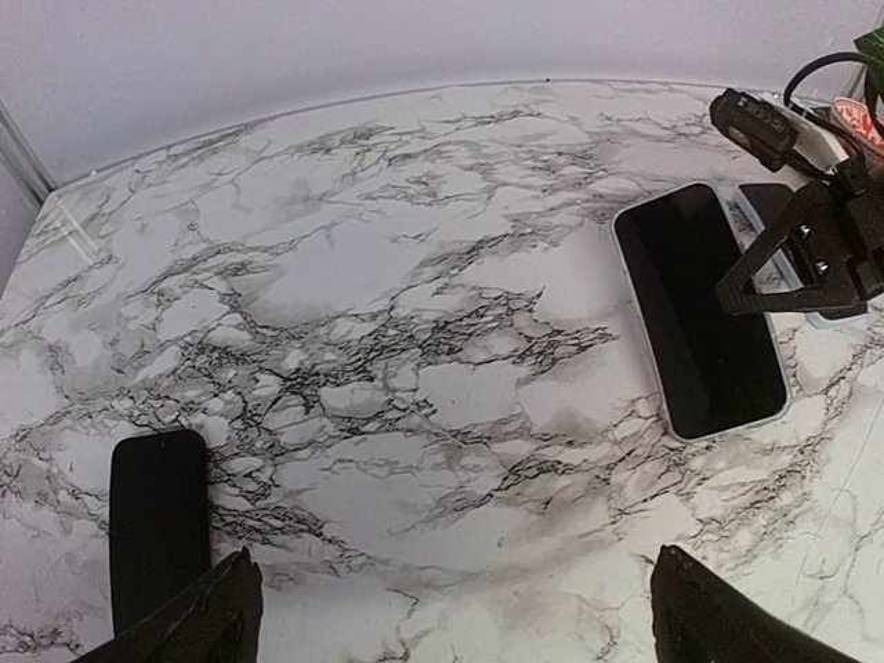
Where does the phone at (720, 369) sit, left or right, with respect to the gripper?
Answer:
right
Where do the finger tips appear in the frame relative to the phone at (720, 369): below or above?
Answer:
below
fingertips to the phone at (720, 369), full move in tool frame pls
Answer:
right by 156 millimeters; down by 29 millimeters; forward by 151 millimeters
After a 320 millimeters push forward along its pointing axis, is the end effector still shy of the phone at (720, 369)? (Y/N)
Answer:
N
